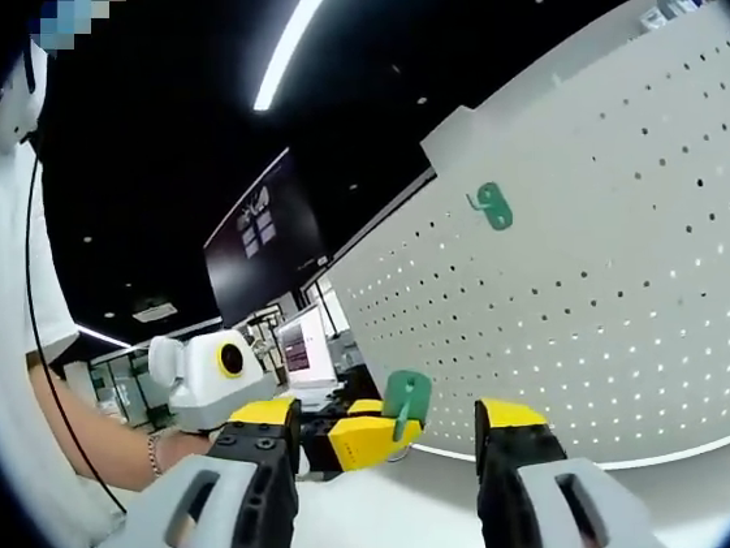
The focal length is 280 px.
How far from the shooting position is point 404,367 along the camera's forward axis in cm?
39.7

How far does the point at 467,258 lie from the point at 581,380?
0.171 m

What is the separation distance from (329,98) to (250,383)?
2.680 meters

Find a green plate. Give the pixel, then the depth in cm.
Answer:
(406, 396), 12.6 cm

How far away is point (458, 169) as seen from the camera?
0.800ft

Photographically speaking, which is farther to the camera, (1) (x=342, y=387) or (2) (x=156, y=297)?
(2) (x=156, y=297)

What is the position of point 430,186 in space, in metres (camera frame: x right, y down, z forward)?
(0.069, -0.094, 0.279)

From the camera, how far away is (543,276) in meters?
0.203

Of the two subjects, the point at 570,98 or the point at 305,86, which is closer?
the point at 570,98

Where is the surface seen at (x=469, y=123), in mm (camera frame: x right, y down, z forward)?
(1094, -1627, 2484)

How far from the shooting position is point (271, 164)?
0.734 meters

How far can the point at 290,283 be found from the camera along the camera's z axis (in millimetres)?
726

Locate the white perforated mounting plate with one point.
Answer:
(627, 215)

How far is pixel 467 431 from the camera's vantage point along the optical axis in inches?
12.56

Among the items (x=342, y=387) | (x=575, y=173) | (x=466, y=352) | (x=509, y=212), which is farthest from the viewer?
(x=342, y=387)

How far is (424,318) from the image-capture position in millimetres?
336

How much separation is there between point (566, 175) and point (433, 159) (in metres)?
3.053

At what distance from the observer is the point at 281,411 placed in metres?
0.095

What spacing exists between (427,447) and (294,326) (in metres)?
0.612
